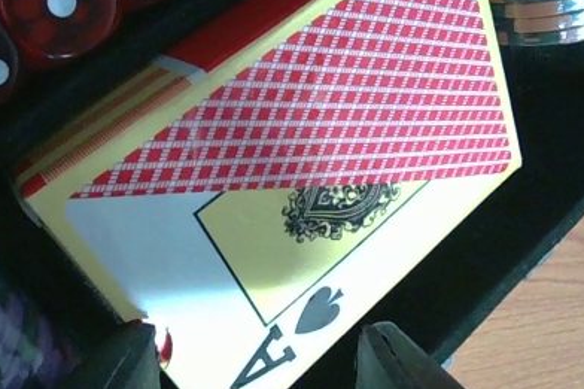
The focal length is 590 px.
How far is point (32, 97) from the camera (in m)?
0.08
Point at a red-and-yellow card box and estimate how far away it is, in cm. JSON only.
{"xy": [264, 181], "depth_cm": 9.4}
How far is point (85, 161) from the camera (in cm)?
7.9
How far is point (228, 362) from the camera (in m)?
0.10
